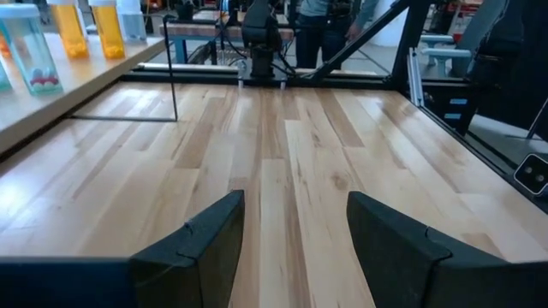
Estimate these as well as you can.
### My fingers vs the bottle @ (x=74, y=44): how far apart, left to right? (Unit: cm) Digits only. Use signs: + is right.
-24

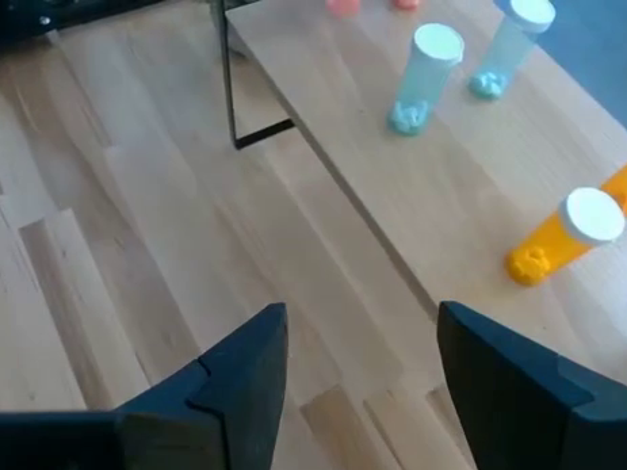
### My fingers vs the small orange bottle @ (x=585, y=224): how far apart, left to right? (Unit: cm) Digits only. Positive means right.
10

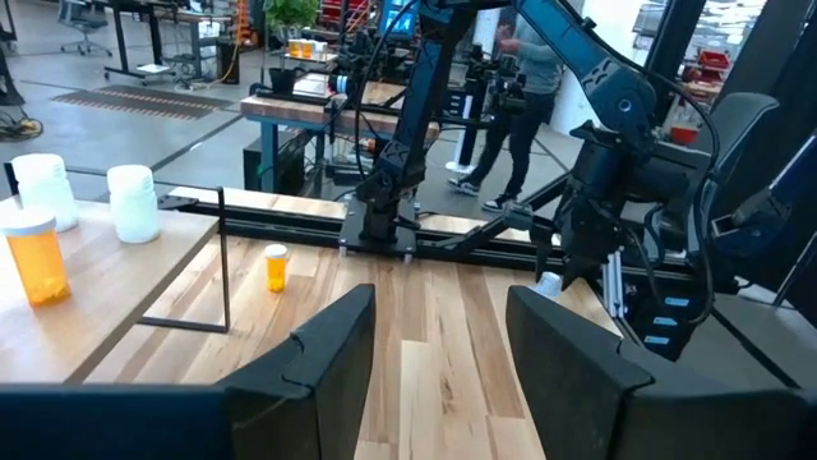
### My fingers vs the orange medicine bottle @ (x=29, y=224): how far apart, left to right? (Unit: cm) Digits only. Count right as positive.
-25

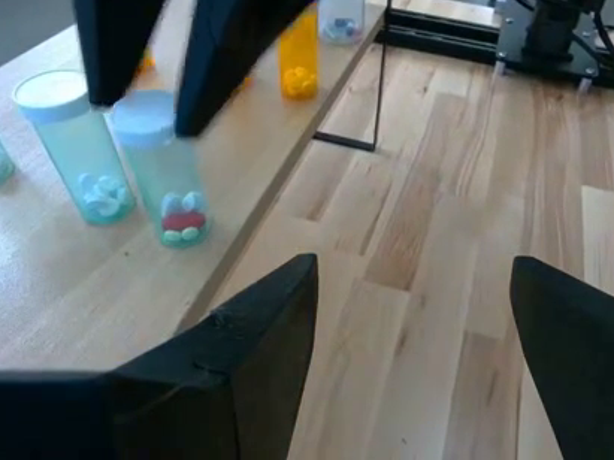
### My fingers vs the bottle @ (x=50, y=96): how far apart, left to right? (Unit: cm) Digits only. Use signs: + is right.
-13

